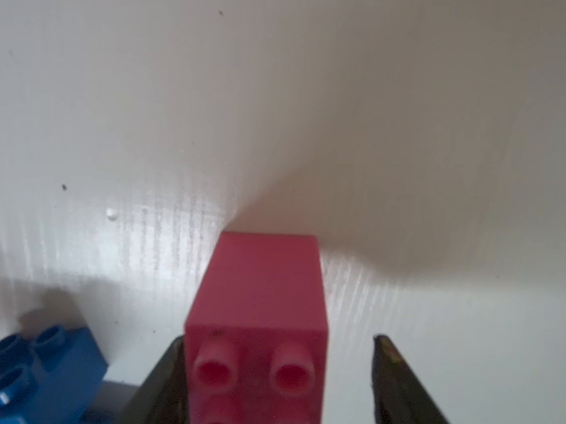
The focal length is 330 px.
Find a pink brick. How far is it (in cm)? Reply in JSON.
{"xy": [258, 285], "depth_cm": 8.3}
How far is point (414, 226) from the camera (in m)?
0.107
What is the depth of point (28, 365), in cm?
10.4
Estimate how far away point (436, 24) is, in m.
0.090
